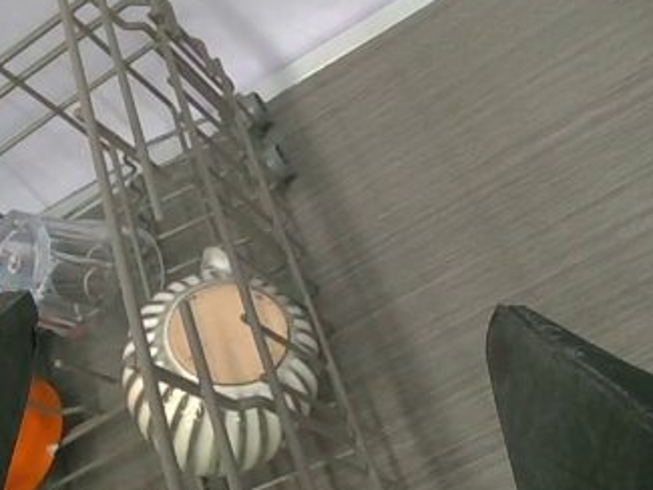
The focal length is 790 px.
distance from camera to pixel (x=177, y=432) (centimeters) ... 36.4
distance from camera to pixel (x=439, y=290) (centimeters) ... 47.9
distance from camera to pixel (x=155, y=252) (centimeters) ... 52.3
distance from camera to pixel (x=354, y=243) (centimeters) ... 51.4
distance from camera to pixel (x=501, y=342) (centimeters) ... 14.4
